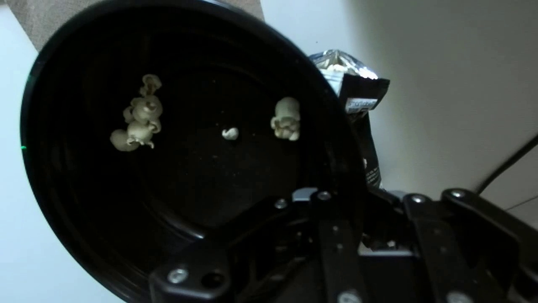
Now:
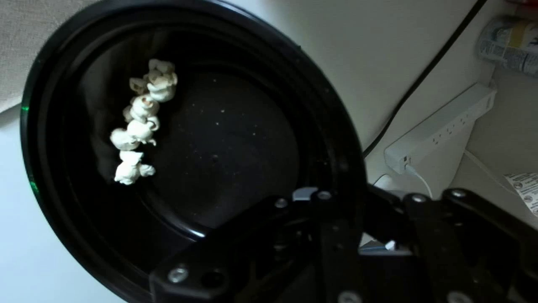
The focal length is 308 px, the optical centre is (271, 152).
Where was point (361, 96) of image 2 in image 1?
[447, 156]
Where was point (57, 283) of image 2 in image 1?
[85, 285]
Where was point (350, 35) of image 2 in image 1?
[445, 85]
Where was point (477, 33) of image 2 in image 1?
out of view
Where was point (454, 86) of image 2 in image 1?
out of view
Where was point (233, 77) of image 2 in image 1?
moved
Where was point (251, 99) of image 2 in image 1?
moved
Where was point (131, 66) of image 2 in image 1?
moved
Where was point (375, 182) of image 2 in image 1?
hidden
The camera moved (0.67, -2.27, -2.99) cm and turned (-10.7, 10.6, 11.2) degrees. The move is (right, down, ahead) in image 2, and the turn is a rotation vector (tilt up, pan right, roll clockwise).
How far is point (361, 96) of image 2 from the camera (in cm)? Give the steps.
Same point in image 1: (447, 156)
Lens distortion: small
With the camera's turn undone = (447, 156) rotated by (10.7, -10.6, -11.2) degrees = (374, 73)
Disparity in y = 73 − 96 = -23 px
Pixels from centre = 73 − 152 = -79 px
Depth = (focal length × move down − pixels from centre × move ahead) ÷ disparity = (308 × (-2.27) − (-79) × (-2.99)) ÷ (-23) = (-699.16 − 236.21) ÷ (-23) = -935.37 ÷ (-23) = 40.7 cm
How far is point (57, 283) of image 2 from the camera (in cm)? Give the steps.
Same point in image 1: (85, 285)
Lens distortion: small
With the camera's turn undone = (85, 285) rotated by (10.7, -10.6, -11.2) degrees = (43, 274)
Disparity in x = 43 − 57 = -14 px
Pixels from centre = 43 − 271 = -228 px
Depth = (focal length × move right − pixels from centre × move ahead) ÷ disparity = (308 × 0.67 − (-228) × (-2.99)) ÷ (-14) = (206.36 − 681.72) ÷ (-14) = -475.36 ÷ (-14) = 34.0 cm
